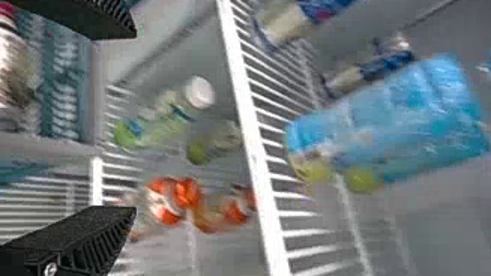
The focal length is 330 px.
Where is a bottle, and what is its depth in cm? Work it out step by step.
Pixel: (207, 147)
Opposite edges: (209, 135), (220, 157)
Span in pixels = sqrt((220 - 209)^2 + (157 - 135)^2) = 25 px
Physical span ≈ 4.4 cm
Depth = focal length * physical span / span in pixels = 330 * 4.4 / 25 = 58.1 cm
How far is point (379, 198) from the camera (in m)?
0.53
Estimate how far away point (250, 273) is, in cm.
49.0
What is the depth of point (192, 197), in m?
0.40
